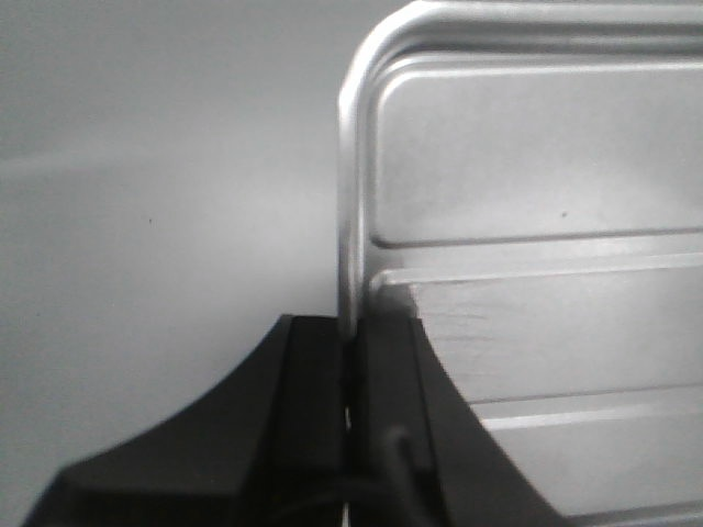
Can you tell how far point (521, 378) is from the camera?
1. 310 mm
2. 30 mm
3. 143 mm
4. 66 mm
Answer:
3
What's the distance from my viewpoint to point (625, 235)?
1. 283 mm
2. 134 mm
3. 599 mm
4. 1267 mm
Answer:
2
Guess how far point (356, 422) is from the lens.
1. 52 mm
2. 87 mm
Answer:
2
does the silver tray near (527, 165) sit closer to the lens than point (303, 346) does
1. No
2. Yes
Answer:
1
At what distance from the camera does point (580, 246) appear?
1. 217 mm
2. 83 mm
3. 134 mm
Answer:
3
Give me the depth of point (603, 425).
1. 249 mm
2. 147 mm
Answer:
2
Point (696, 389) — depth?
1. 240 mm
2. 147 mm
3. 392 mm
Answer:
2
